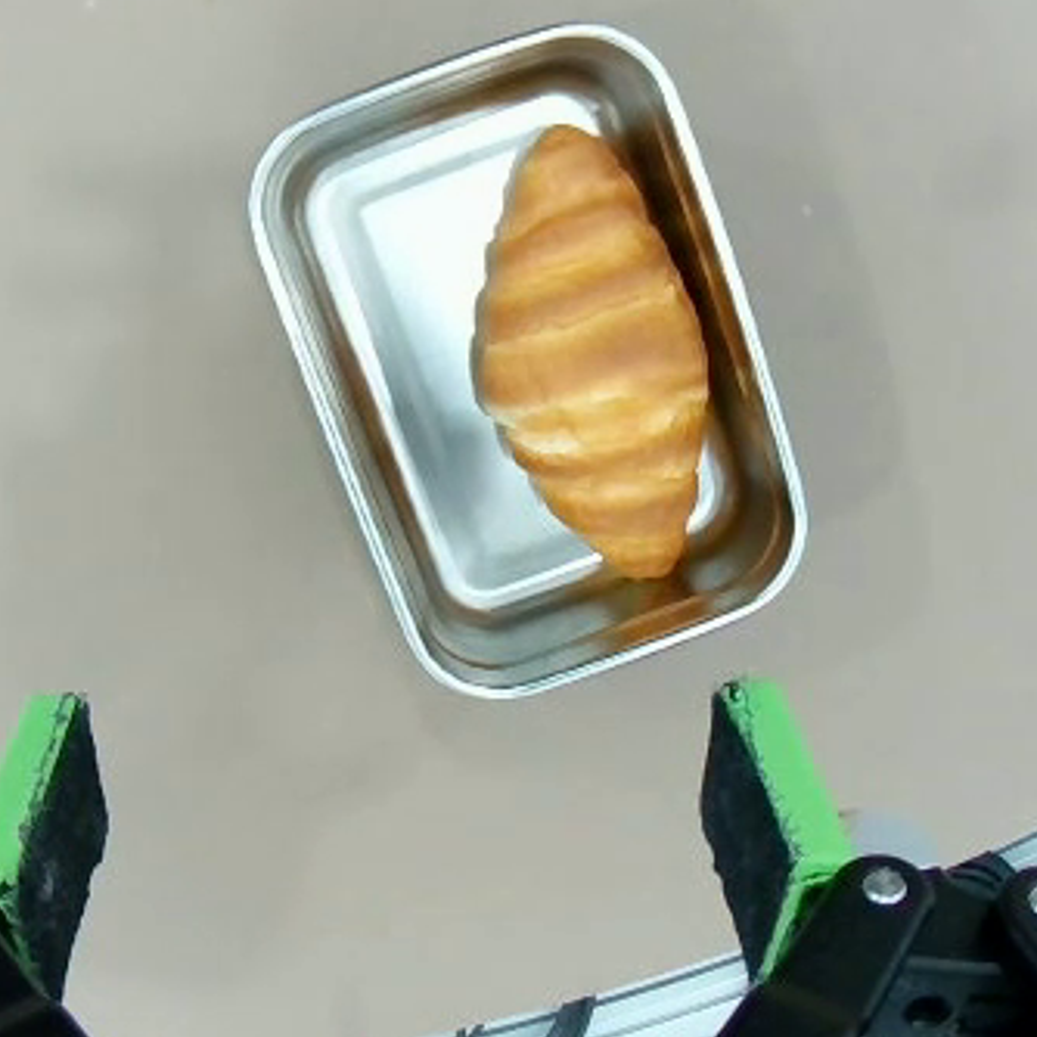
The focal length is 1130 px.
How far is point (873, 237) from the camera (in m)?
0.357
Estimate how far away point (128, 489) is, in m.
0.386
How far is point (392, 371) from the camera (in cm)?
37.4
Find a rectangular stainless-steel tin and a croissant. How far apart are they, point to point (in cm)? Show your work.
Rectangular stainless-steel tin: pixel (377, 197), depth ≈ 36.4 cm
Croissant: pixel (591, 343), depth ≈ 32.8 cm
Offset across the image ≈ 8.0 cm
Depth offset = 36.4 − 32.8 = 3.6 cm
Straight-line distance = √(offset across the image² + depth offset²) = √(8.0² + 3.6²) = 8.8 cm
